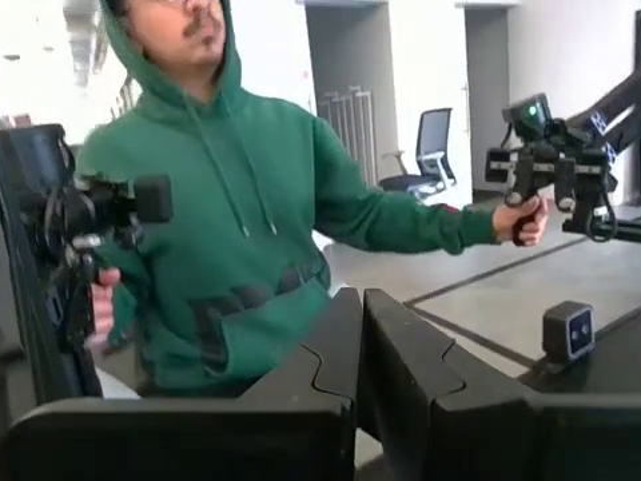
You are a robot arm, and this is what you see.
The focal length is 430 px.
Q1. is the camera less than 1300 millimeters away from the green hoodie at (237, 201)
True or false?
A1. true

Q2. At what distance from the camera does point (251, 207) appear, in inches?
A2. approx. 24.7 inches

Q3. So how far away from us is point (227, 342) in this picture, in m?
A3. approx. 0.599 meters

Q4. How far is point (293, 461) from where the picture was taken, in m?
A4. approx. 0.035 meters

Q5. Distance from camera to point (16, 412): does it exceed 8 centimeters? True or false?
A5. true

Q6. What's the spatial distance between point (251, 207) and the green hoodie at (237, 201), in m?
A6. approx. 0.024 meters

